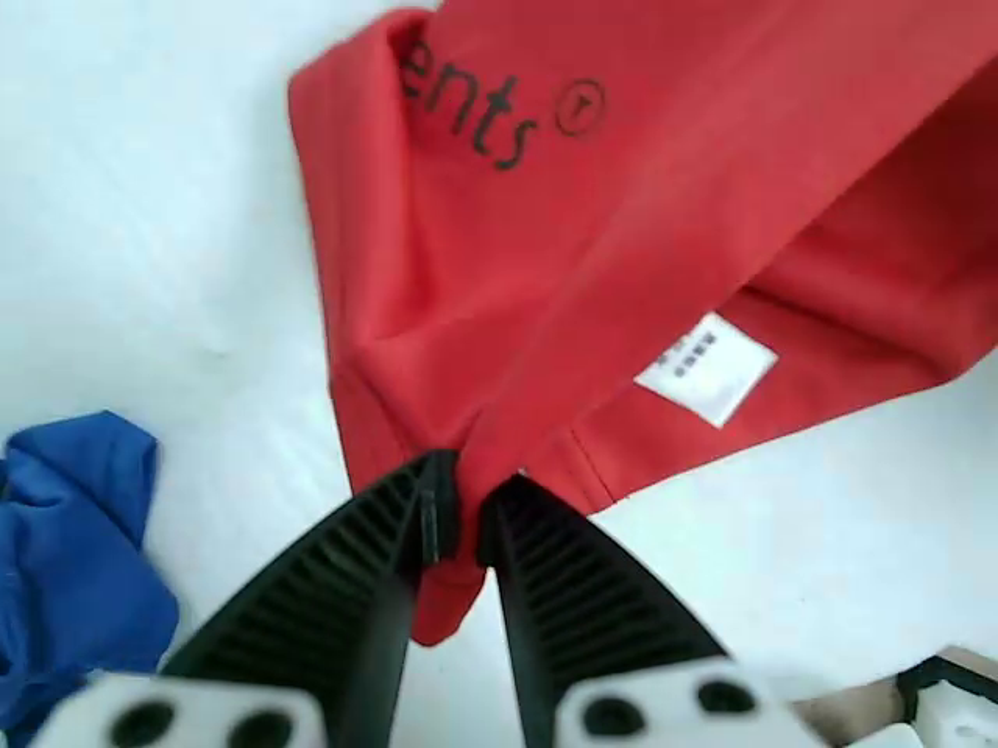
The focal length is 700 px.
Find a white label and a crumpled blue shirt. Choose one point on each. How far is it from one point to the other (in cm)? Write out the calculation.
White label: pixel (707, 365), depth: about 20.5 cm
Crumpled blue shirt: pixel (70, 563), depth: about 21.3 cm
Difference in the image plane: about 19.9 cm
Depth difference = 21.3 - 20.5 = 0.8 cm
Straight-line distance = sqrt(difference in the image plane^2 + depth difference^2) = sqrt(19.9^2 + 0.8^2) = 19.9 cm
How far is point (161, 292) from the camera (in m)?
0.22
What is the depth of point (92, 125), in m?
0.20
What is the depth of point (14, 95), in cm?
19.8
